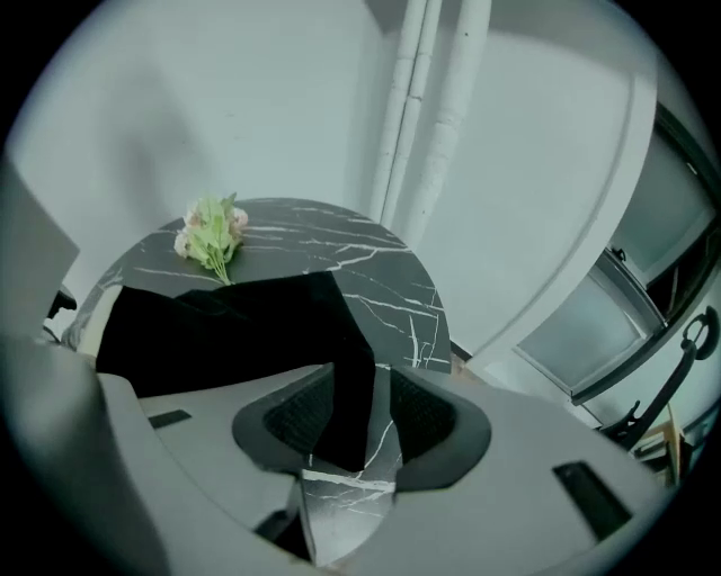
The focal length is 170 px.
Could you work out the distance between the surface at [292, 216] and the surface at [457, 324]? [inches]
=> 36.4
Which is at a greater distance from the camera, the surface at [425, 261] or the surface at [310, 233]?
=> surface at [425, 261]
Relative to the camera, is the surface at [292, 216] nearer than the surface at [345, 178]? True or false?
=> True
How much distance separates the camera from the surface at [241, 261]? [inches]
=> 10.4
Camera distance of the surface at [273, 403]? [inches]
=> 2.3
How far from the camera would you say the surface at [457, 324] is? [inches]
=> 33.4
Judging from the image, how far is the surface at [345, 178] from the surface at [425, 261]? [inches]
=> 22.8
